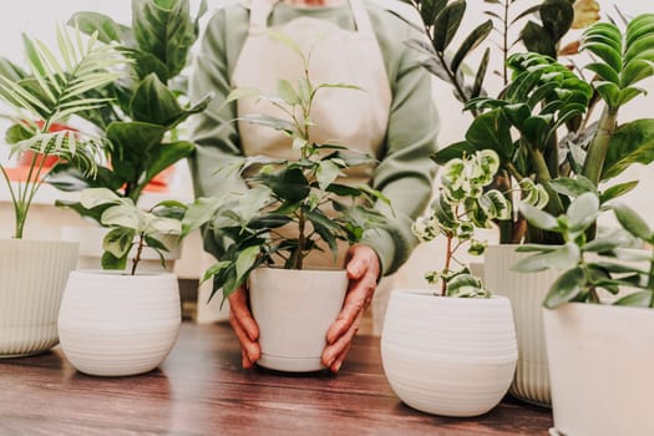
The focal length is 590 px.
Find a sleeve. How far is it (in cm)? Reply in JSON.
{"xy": [405, 160], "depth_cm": 98.9}
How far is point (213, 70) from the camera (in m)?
1.023
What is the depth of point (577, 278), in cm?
52.3
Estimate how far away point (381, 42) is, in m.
1.057
